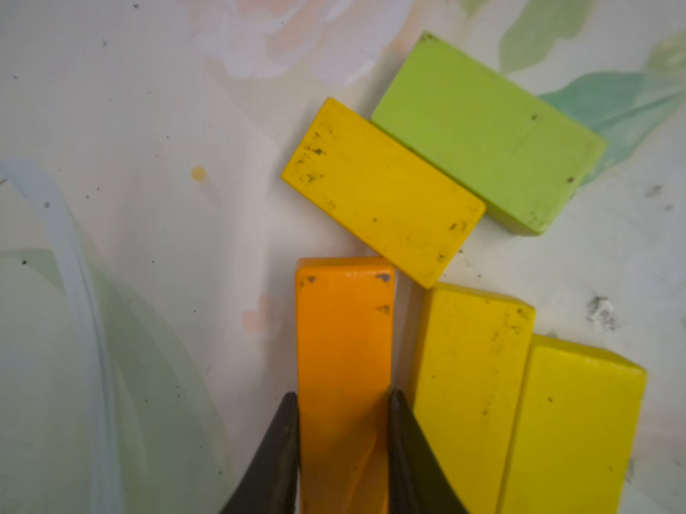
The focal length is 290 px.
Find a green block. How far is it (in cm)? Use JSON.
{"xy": [496, 138], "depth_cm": 9.0}
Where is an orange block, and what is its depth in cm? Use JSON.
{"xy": [345, 289], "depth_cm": 8.7}
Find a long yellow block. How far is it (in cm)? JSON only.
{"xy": [476, 327], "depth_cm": 9.2}
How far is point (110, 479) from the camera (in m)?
0.14
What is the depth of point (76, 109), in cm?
13.1
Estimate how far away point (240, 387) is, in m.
0.12
